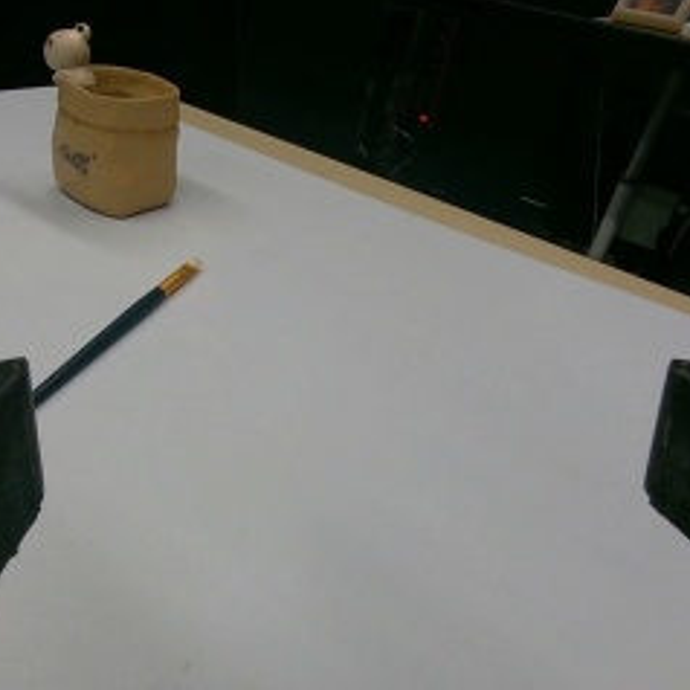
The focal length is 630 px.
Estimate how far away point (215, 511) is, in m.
0.224
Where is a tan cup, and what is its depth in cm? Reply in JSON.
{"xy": [117, 117], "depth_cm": 37.0}
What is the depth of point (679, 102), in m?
1.383
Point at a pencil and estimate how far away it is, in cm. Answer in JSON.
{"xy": [146, 305], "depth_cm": 31.8}
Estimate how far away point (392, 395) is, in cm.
29.3
